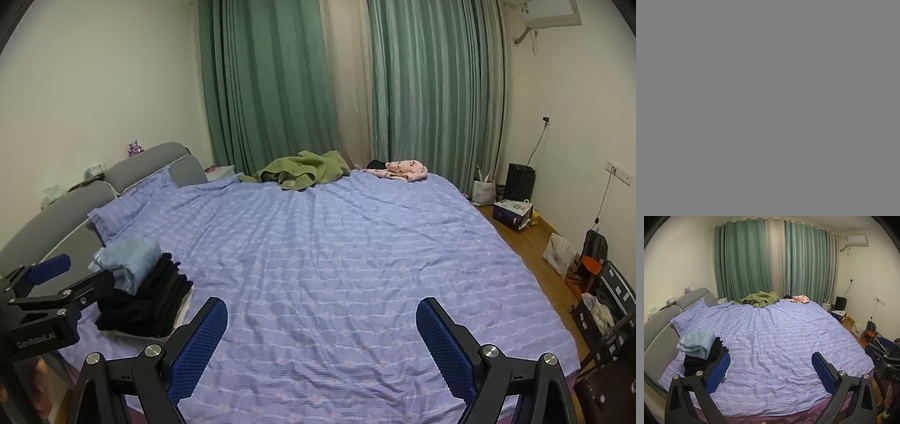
### ok so the crumpled green garment at [761, 299] and the bed at [780, 338], which one is further away from the camera in this shot
Reply in plain English.
Of the crumpled green garment at [761, 299] and the bed at [780, 338], the one farther from the camera is the crumpled green garment.

### ok so the pillow at [687, 318] and the pink garment at [800, 299], which one is further away from the camera in this shot
Reply in plain English.
Of the pillow at [687, 318] and the pink garment at [800, 299], the one farther from the camera is the pink garment.

### ok so the surface at [760, 293] and the surface at [761, 280], which one is further away from the camera in this shot
Reply in plain English.
Of the surface at [760, 293] and the surface at [761, 280], the one farther from the camera is the surface at [761, 280].

### ok so the surface at [769, 359] and the surface at [837, 290], which one is further away from the camera in this shot
Reply in plain English.
Of the surface at [769, 359] and the surface at [837, 290], the one farther from the camera is the surface at [837, 290].

### ok so the surface at [792, 343] and the surface at [798, 299], which one is further away from the camera in this shot
Reply in plain English.
Of the surface at [792, 343] and the surface at [798, 299], the one farther from the camera is the surface at [798, 299].

### Estimate how far the bed at [780, 338] lies from the surface at [792, 343] in the physical scene. Reply in plain English.
The surface at [792, 343] and the bed at [780, 338] sit about 0.12 m from each other.

### Could you estimate how far the surface at [851, 345] is from the camera? Reply in plain English.
Measured from the camera, the surface at [851, 345] is 0.70 m away.

